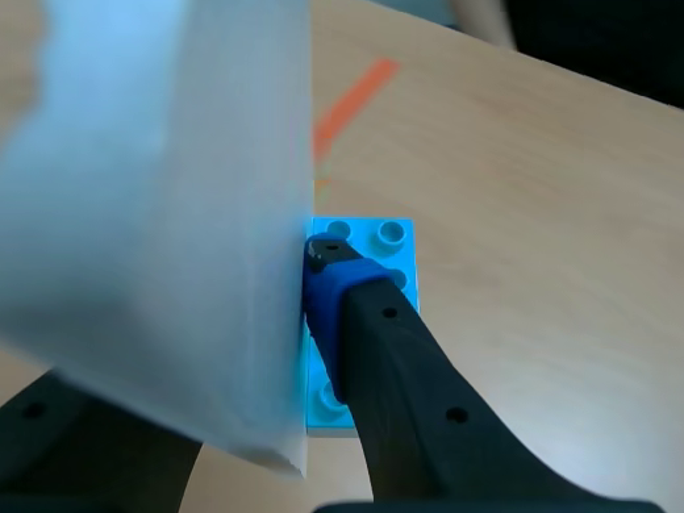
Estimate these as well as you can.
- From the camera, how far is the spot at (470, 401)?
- about 6.9 centimetres
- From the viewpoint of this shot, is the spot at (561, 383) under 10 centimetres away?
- no
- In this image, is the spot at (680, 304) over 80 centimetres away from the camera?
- no
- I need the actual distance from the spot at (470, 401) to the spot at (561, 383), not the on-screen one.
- about 24.9 centimetres
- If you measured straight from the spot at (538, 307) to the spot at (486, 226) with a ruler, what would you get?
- about 6.7 centimetres
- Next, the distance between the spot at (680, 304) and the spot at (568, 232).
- about 8.2 centimetres
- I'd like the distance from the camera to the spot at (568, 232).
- about 36.1 centimetres
